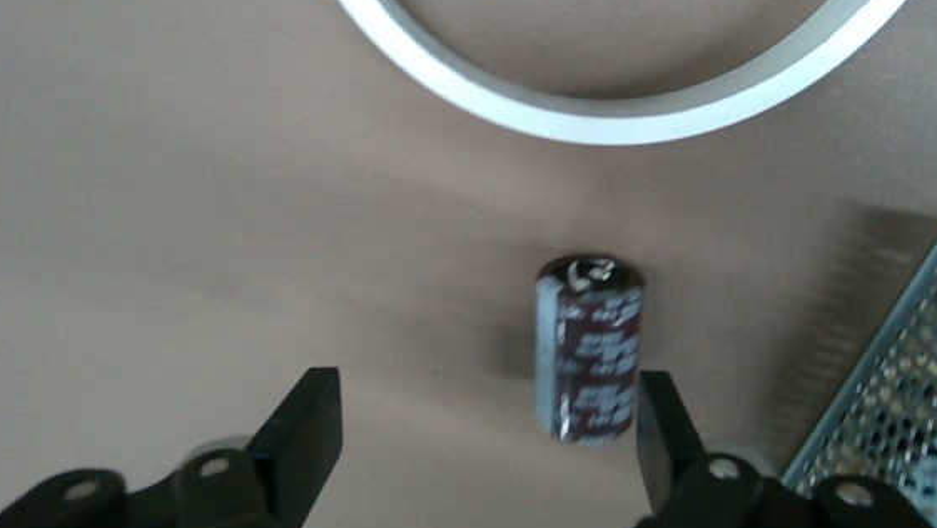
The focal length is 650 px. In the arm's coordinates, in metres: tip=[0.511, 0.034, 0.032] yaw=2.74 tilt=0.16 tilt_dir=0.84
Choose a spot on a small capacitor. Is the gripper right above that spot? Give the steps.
Small capacitor: at (590, 346)
Where the gripper would land: (502, 336)
Error right in the picture ≈ 0.027 m
Error up in the picture ≈ 0.011 m
Picture right, in the arm's axes = (cos(yaw), sin(yaw)) = (cos(2.74), sin(2.74)) = (-0.920, 0.391)
Picture up, in the arm's axes = (-sin(yaw), cos(yaw)) = (-0.391, -0.920)
Move = error right · picture right + error up · picture up = 0.027 · (-0.920, 0.391) + 0.011 · (-0.391, -0.920) = (-0.029, 0.000) m
Target = tip + move = (0.511, 0.034) + (-0.029, 0.000) = (0.482, 0.034) m
Distance to move = √((-0.029)² + 0.000²) = 0.029 m
Lined up (within 0.02 m)? 0.029 ≥ 0.02, so no
